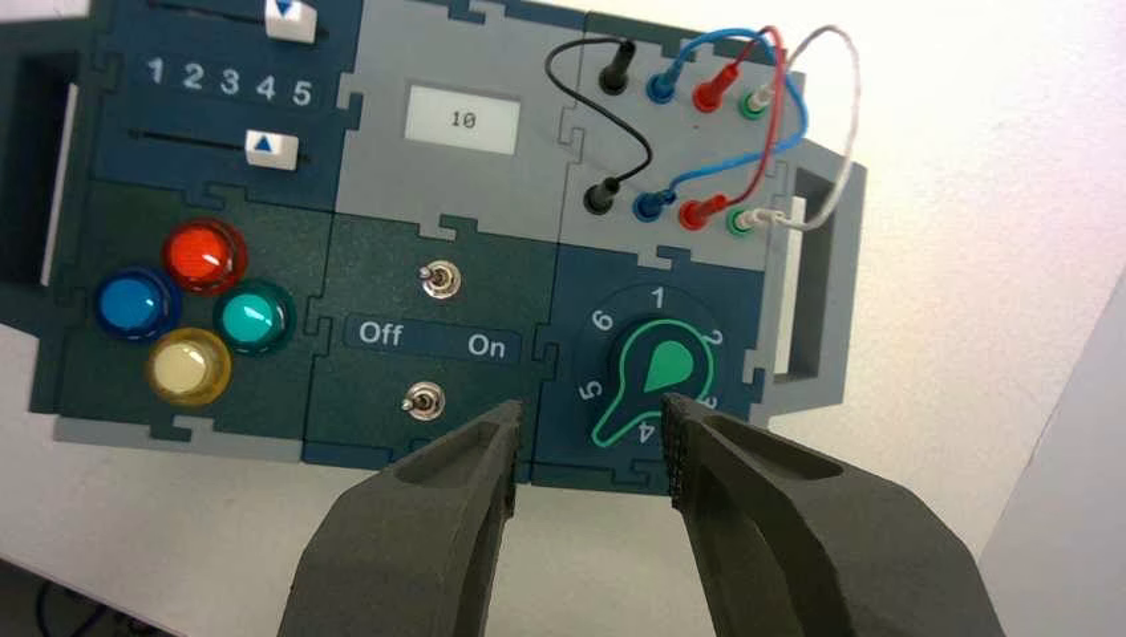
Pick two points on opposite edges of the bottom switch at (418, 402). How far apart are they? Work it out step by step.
Actual size ≈ 1.8 cm
Edge pixels: (402, 402), (445, 402)
Size in pixels = 445 - 402 = 43 px
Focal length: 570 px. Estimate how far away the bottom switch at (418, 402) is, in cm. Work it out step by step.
Depth = focal length × actual size / size in pixels = 570 × 1.8 / 43 = 23.9 cm
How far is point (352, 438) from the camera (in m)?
0.242
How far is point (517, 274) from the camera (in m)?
0.250
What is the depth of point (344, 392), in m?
0.242
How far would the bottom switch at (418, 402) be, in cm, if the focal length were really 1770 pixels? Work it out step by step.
Depth = focal length × actual size / size in pixels = 1770 × 1.8 / 43 = 74.1 cm
